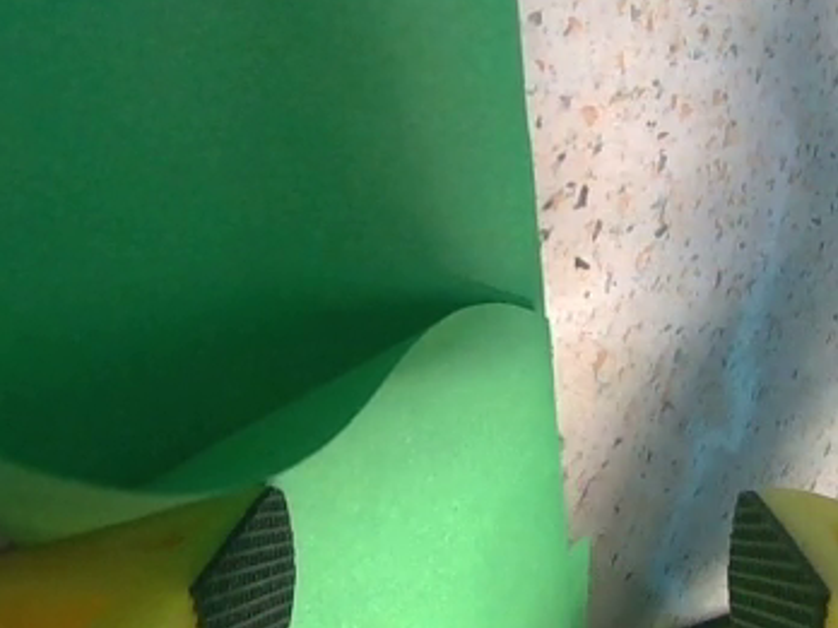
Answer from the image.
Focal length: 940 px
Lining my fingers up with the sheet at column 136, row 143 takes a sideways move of 2.9 cm to the left.
